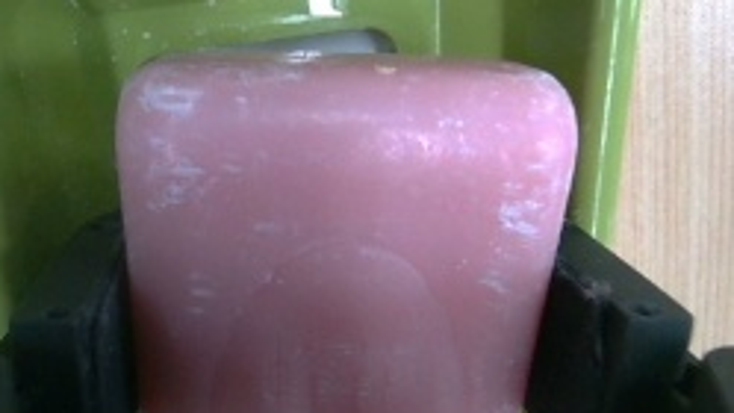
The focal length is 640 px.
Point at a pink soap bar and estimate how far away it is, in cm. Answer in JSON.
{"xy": [343, 184], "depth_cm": 7.0}
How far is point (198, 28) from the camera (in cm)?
10.1
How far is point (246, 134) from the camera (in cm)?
6.8
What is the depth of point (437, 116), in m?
0.068
